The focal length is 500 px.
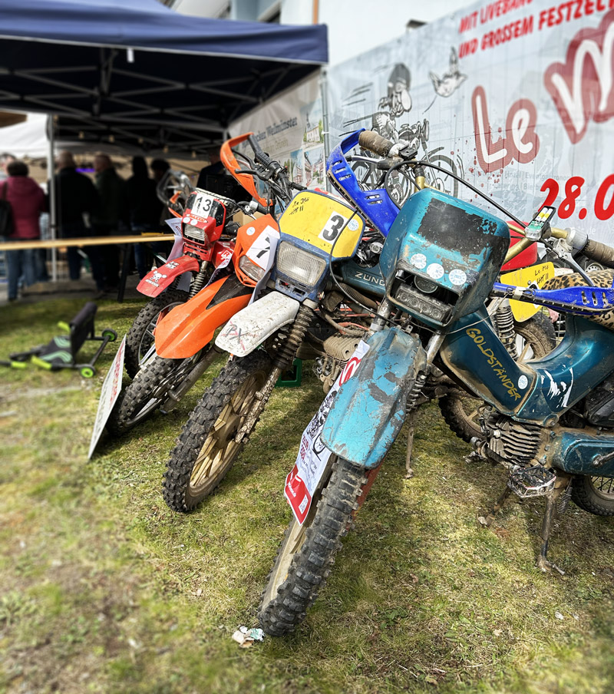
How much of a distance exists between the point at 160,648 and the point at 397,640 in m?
1.15

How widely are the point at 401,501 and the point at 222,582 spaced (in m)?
1.05

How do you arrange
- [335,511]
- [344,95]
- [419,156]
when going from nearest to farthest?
1. [335,511]
2. [419,156]
3. [344,95]

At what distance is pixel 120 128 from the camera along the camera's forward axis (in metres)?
1.66

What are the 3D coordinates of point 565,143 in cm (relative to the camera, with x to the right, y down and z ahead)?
(142, -112, 274)

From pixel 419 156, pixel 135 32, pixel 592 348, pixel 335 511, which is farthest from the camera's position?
pixel 419 156

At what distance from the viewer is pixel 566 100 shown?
2578 mm

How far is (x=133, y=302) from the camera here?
1073mm

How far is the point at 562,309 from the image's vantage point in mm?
1843

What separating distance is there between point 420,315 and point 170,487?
3.93 ft

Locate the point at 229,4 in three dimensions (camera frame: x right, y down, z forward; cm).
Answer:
(-55, -246, 357)

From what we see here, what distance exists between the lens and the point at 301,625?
65.2 inches

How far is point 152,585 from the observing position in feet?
2.94

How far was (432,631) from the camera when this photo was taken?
173 centimetres

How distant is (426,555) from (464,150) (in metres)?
2.49

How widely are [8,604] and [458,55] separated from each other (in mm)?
3578

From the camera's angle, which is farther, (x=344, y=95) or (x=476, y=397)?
(x=344, y=95)

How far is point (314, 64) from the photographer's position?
4195 millimetres

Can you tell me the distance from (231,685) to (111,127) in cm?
150

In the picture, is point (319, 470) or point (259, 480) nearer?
point (319, 470)

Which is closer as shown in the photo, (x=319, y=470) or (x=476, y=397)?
(x=319, y=470)

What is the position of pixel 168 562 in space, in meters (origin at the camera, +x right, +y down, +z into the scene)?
(-0.46, 0.71, 1.65)

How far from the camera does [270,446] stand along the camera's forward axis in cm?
283
